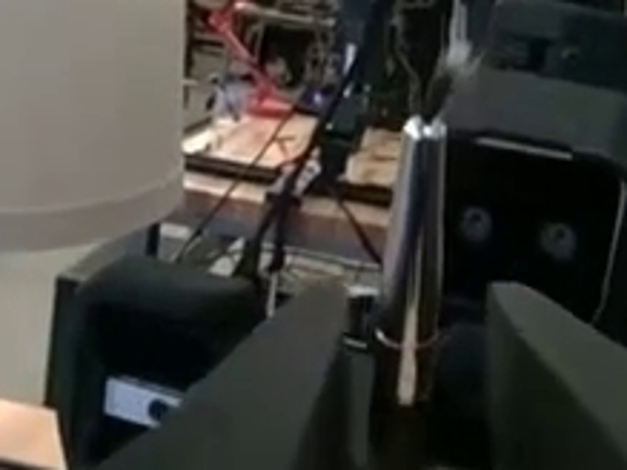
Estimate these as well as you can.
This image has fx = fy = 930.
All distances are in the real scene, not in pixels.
A straight line from pixel (219, 339) to pixel (21, 339) would be 278.4 centimetres long.
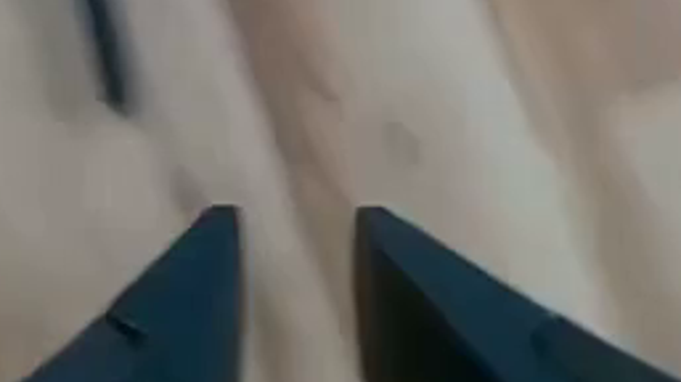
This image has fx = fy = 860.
A straight line from pixel (261, 176) to pixel (655, 194) would be 6.8 centimetres long.
